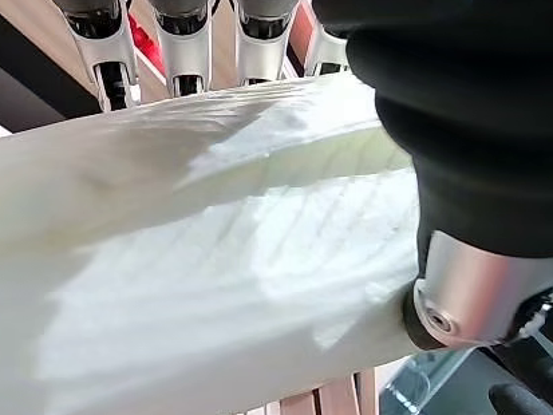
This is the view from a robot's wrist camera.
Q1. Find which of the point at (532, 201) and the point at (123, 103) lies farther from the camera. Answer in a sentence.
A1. The point at (123, 103) lies farther out.

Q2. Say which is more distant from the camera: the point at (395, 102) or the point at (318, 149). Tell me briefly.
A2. The point at (318, 149), I'd say.

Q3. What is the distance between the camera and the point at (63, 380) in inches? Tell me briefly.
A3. Estimated at 3.5 inches.

